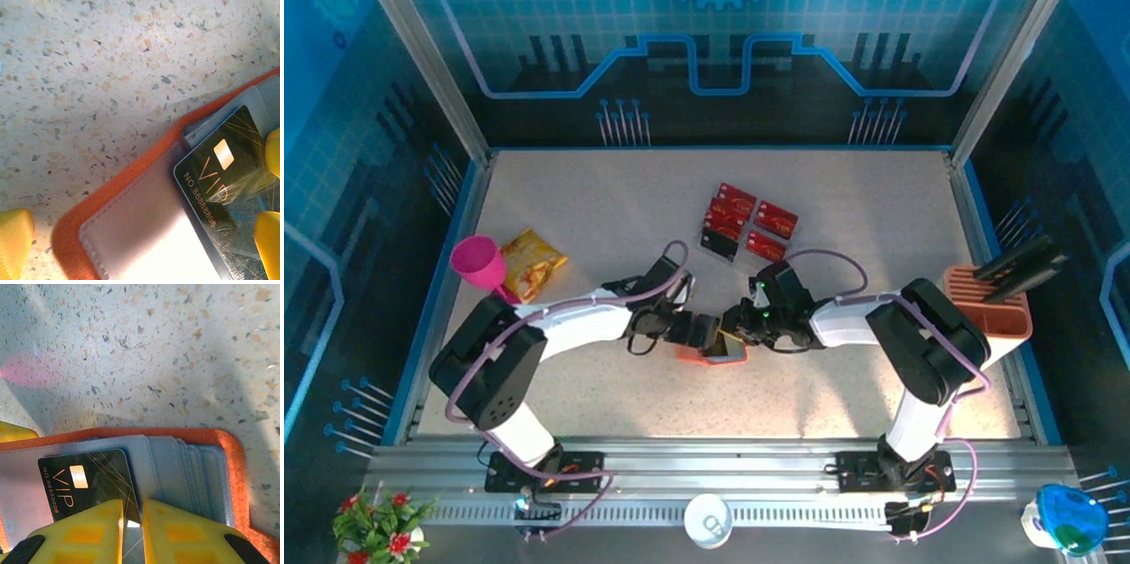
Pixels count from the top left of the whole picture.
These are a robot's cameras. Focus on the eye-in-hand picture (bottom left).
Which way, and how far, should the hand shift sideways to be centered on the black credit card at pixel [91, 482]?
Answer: Left by 18 millimetres
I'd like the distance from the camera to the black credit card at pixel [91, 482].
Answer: 100 millimetres
